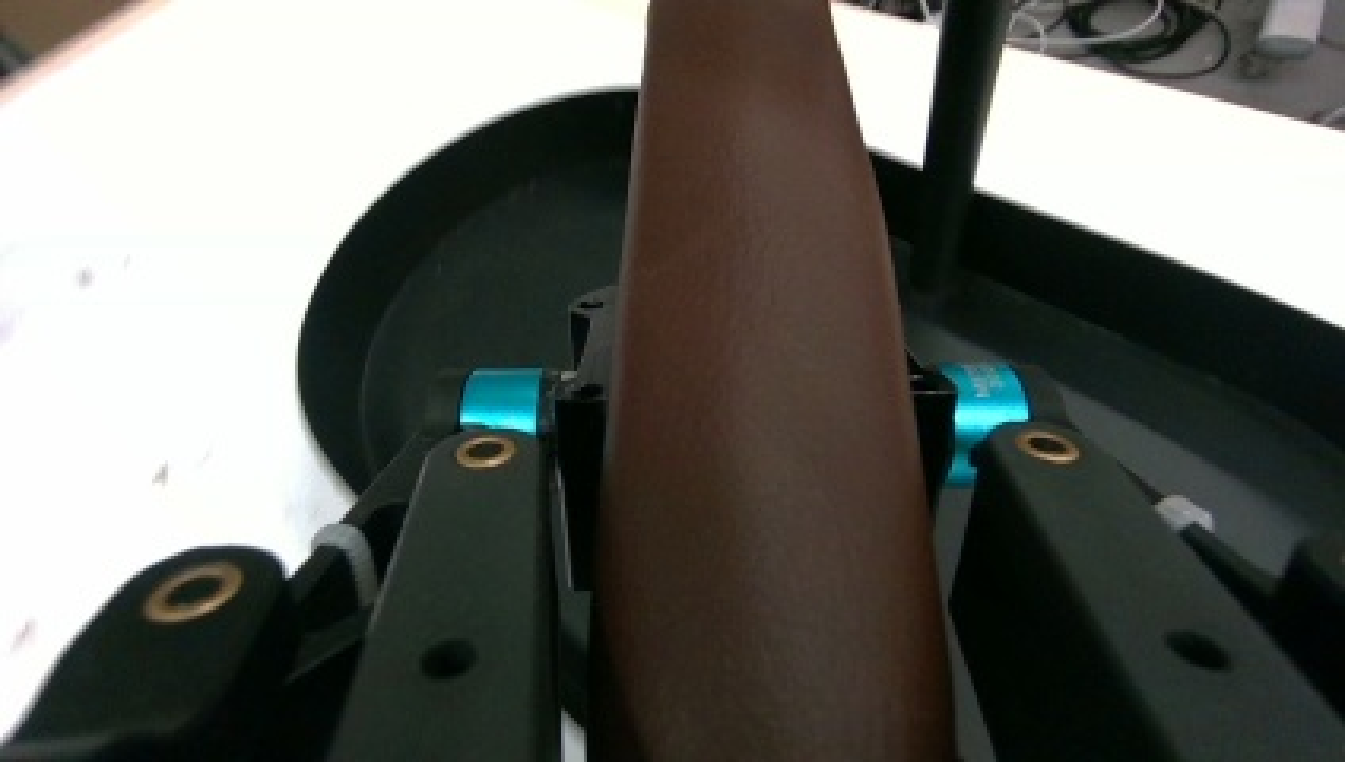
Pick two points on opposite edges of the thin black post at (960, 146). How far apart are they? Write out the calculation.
True size ≈ 1.2 cm
Edges: (926, 141), (980, 149)
Size in the image = √((980 - 926)² + (149 - 141)²) = 55 px
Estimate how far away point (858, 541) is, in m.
0.064
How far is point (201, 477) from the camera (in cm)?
20.5
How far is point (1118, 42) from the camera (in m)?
1.152
